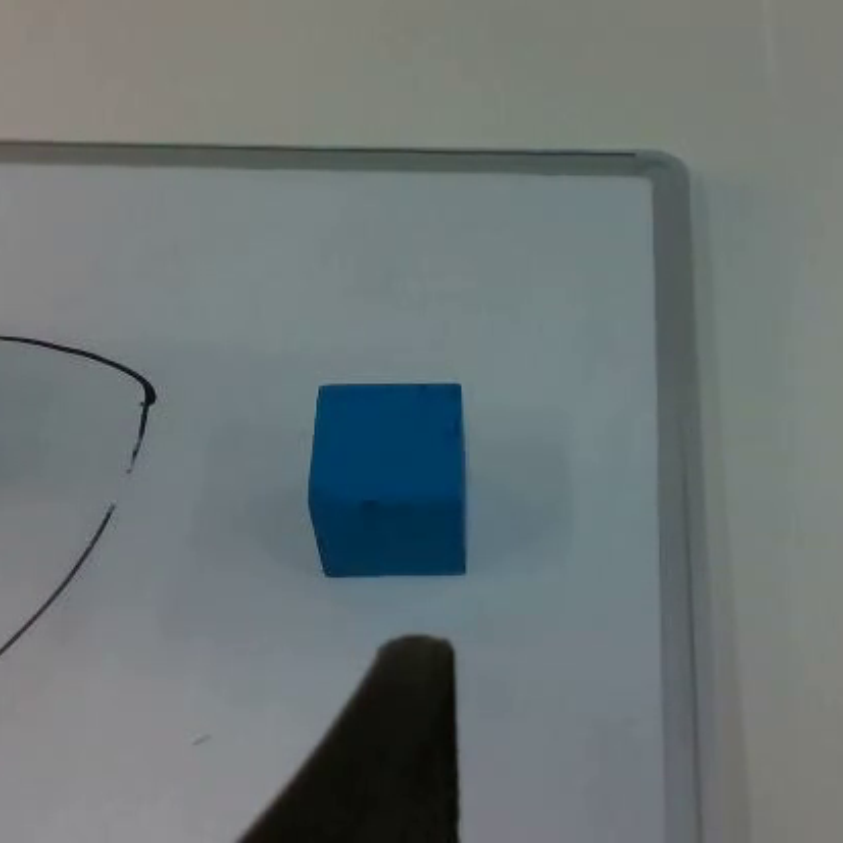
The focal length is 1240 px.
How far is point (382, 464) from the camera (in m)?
0.397
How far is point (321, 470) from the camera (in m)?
0.397
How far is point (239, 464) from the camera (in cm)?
46.7
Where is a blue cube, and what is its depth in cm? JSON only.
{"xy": [390, 478], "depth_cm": 39.3}
